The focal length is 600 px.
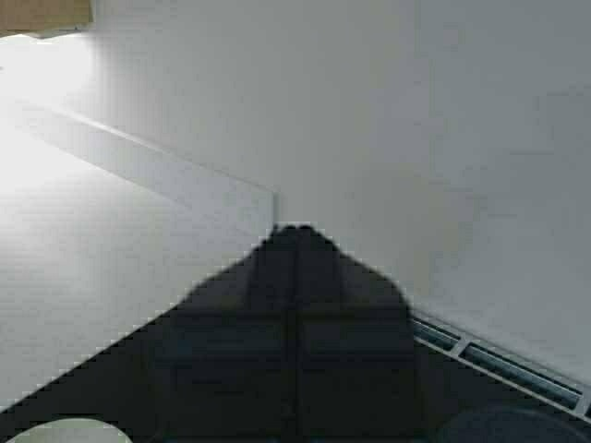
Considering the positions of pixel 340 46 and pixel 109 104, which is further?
pixel 109 104

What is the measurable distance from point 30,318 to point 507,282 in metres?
0.67

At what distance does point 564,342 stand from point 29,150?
1.22 metres

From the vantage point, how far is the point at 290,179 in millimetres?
965

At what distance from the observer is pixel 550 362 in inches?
31.30

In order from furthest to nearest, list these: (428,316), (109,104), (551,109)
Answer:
(109,104) → (428,316) → (551,109)

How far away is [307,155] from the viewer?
3.032ft

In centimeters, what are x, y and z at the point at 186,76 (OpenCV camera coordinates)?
(-23.5, -22.7, 102.9)

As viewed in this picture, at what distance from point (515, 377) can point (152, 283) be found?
0.56 m

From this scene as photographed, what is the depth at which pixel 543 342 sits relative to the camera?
2.594ft

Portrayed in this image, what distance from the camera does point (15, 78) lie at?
4.434 ft

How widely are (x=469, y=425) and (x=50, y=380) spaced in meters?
0.52

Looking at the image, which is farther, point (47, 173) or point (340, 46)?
point (47, 173)

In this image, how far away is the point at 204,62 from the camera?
988mm

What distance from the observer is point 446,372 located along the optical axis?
30.99 inches

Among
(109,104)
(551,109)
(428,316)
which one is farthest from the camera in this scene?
(109,104)

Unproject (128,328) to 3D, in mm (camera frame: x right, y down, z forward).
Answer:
(-274, 173, 843)

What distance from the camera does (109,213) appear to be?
114.4 centimetres

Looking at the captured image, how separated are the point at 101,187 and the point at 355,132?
25.33 inches

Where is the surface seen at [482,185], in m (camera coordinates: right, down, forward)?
(0.206, -0.027, 0.760)

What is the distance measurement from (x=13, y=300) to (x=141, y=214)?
0.30m

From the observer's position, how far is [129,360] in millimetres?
789

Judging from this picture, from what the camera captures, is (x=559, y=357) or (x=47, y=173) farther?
(x=47, y=173)
